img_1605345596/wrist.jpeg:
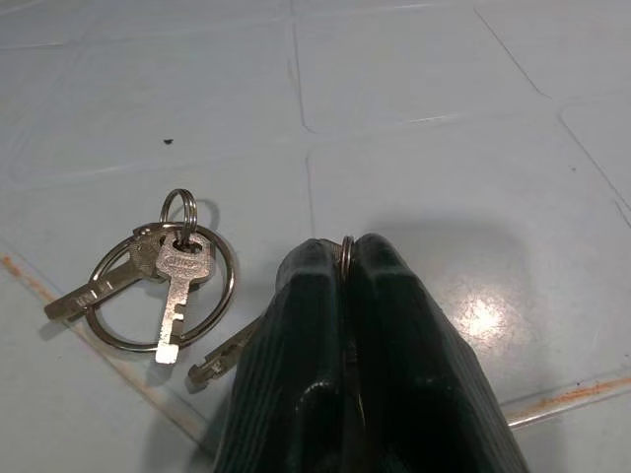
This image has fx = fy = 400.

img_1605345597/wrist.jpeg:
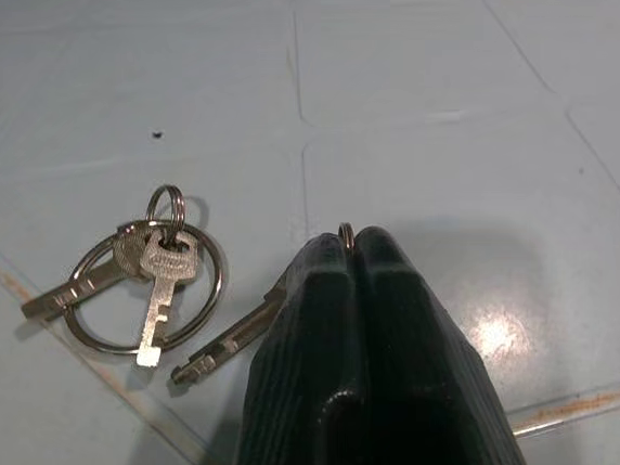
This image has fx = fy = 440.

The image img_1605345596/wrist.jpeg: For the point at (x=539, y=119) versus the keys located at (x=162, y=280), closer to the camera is the keys located at (x=162, y=280).
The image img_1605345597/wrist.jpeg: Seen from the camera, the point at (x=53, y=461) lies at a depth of 9.5 cm.
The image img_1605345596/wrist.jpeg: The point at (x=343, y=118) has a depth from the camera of 15.9 cm.
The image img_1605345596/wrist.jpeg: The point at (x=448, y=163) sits 14.1 cm from the camera.
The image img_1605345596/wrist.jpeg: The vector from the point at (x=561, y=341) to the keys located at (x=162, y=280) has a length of 11.0 cm.
